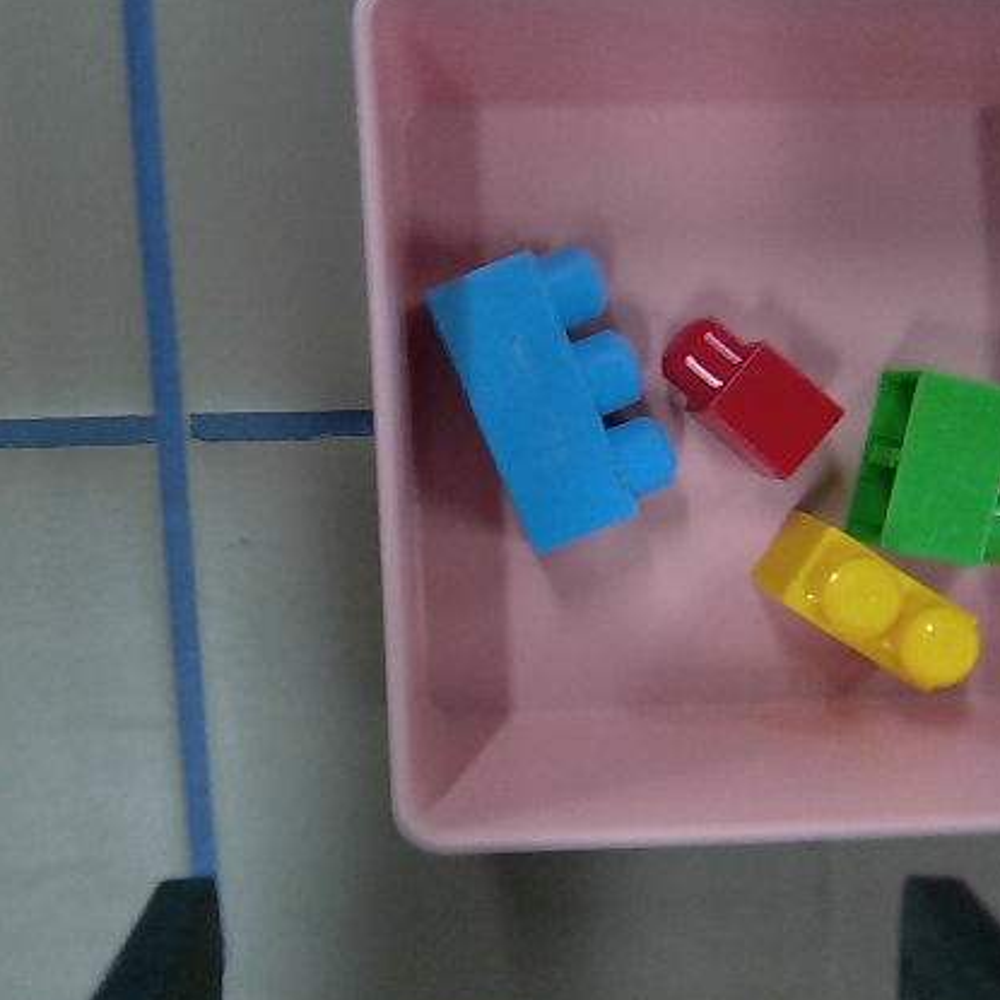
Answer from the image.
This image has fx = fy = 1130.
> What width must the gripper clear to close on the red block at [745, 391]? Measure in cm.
3.2 cm
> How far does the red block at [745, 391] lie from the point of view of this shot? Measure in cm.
36.5 cm
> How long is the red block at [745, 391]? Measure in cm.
5.8 cm
